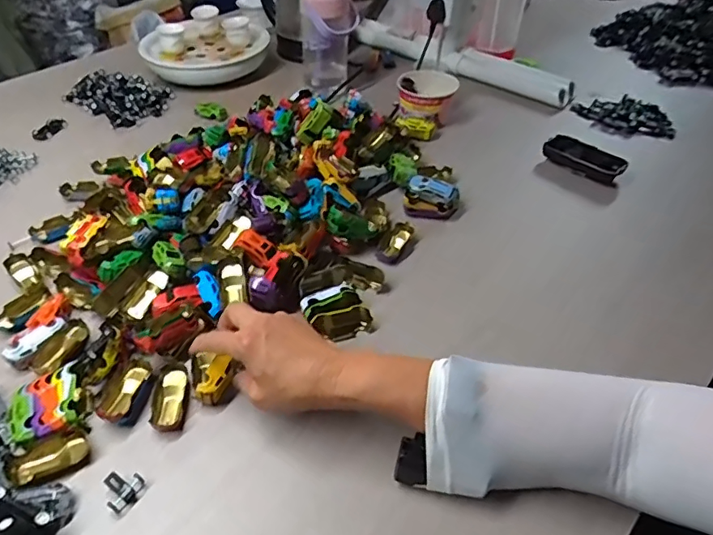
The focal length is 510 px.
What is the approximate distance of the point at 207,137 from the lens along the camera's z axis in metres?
0.708

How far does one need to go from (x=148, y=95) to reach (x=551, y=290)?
0.736 m

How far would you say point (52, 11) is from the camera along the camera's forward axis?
1.972 metres

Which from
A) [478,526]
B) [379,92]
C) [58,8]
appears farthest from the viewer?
[58,8]

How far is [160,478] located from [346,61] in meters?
0.773

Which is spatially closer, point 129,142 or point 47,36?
point 129,142

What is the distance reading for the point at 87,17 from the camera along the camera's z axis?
2.024 meters

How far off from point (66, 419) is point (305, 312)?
24.2 cm

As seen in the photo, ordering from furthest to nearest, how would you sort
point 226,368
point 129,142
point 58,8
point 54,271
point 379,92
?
point 58,8 → point 379,92 → point 129,142 → point 54,271 → point 226,368

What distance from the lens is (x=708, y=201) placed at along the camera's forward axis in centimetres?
73.4

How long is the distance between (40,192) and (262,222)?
0.384 m

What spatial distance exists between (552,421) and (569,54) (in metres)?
0.805

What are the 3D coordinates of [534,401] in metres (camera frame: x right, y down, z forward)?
(0.131, 0.099, 0.389)

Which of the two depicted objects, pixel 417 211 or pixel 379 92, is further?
pixel 379 92

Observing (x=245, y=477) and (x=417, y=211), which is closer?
(x=245, y=477)

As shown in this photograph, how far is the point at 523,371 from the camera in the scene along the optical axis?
41.1 cm

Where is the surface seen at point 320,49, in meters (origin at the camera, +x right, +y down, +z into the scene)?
(-0.064, -0.377, 0.878)

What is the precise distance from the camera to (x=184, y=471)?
1.413 feet

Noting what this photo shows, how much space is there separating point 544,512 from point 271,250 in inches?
14.32

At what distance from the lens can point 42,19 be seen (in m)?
1.976

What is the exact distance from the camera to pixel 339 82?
94.3cm

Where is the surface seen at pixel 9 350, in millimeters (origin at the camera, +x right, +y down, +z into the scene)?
(-342, 82, 475)

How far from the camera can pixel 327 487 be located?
0.426 metres
